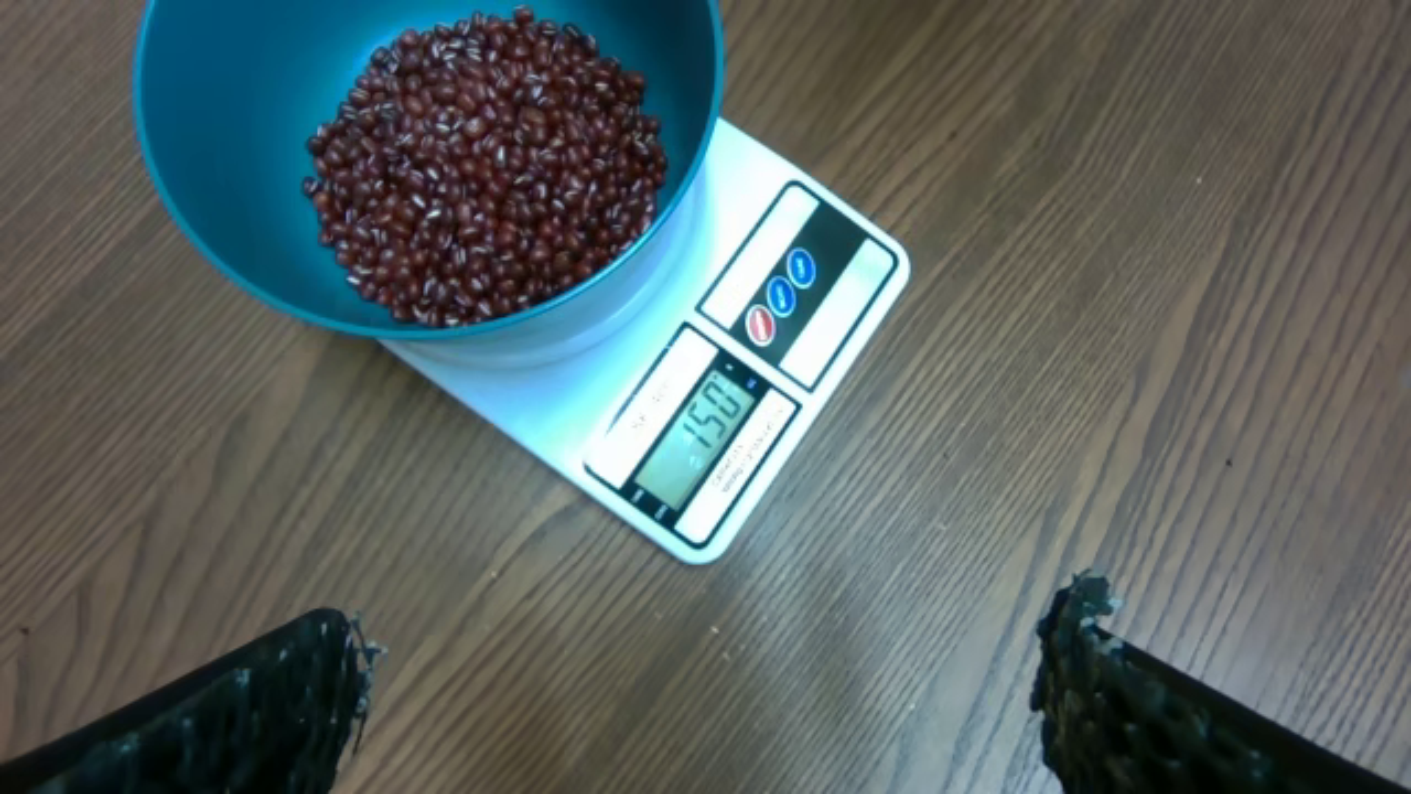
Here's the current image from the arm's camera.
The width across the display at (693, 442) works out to 2.1 cm.
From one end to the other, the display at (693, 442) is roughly 5.1 cm.
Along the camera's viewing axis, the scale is 27.0 cm out.
